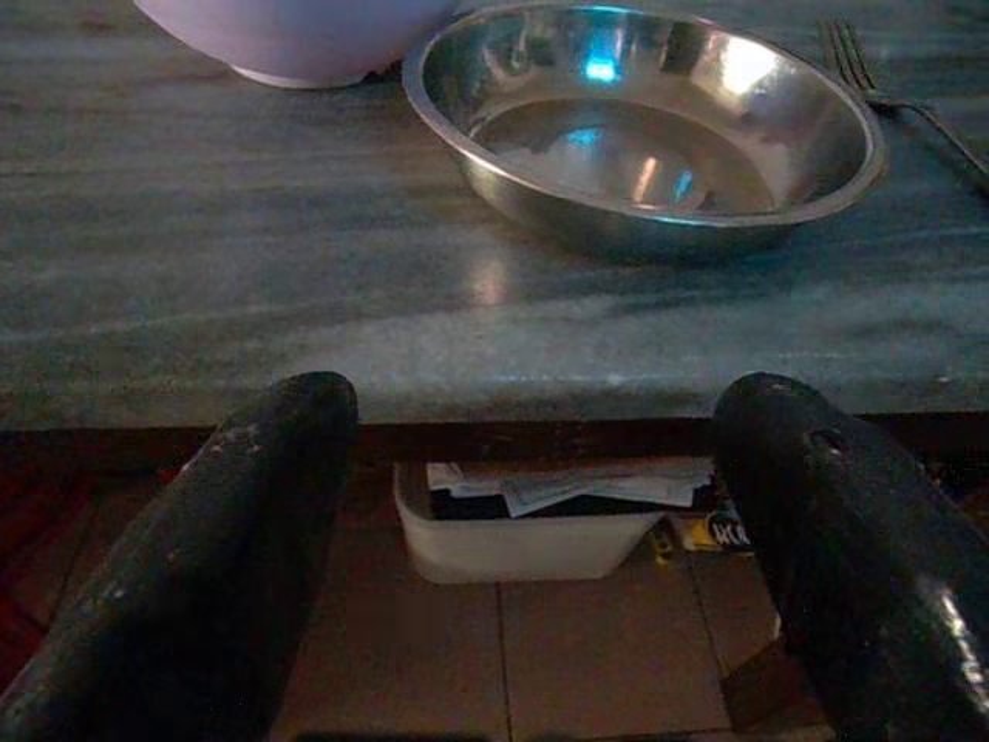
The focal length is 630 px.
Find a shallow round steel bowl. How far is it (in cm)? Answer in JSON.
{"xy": [642, 125], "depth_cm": 23.4}
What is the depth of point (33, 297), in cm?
15.9
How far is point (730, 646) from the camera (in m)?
0.813
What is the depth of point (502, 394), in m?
0.156
